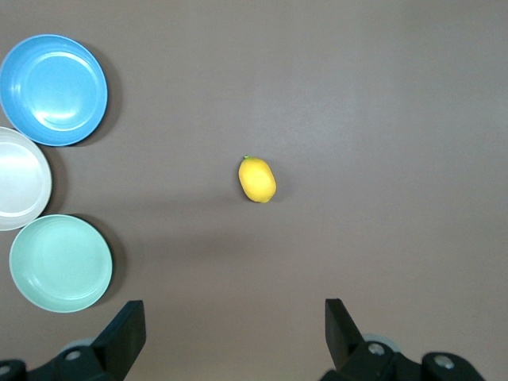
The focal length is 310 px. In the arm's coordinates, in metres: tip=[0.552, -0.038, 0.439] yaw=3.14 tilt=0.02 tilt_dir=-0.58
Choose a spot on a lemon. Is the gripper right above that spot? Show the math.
Lemon: at (255, 172)
Spot straight below the gripper: (252, 201)
Gap right in the image ≈ 0.006 m
Gap up in the image ≈ 0.054 m
Image right, in the arm's axes = (cos(yaw), sin(yaw)) = (cos(3.14), sin(3.14)) = (-1.000, 0.002)
Image up, in the arm's axes = (-sin(yaw), cos(yaw)) = (-0.002, -1.000)
Move = gap right × image right + gap up × image up = 0.006 × (-1.000, 0.002) + 0.054 × (-0.002, -1.000) = (-0.006, -0.054) m
Goal = tip + move = (0.552, -0.038) + (-0.006, -0.054) = (0.546, -0.092) m
Length of the move = √((-0.006)² + (-0.054)²) = 0.054 m
Lined up (within 0.02 m)? 0.054 ≥ 0.02, so no
